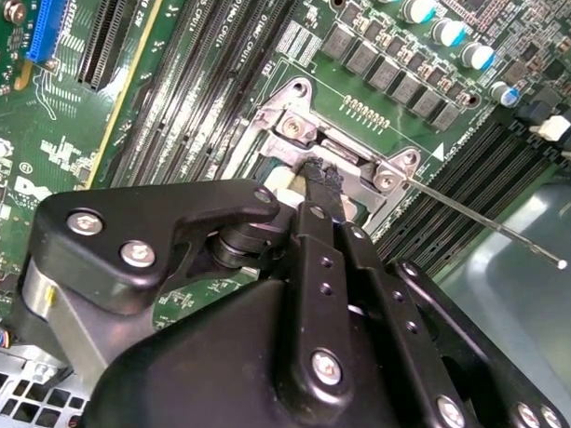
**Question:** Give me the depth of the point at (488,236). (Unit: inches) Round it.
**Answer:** 7in

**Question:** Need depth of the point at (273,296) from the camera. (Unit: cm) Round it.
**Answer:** 8cm

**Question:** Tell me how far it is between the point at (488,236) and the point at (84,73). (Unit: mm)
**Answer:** 188mm

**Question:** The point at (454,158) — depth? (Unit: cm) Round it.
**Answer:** 16cm

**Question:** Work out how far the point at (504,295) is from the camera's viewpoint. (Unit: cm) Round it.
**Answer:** 17cm

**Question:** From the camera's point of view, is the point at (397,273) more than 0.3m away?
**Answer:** no

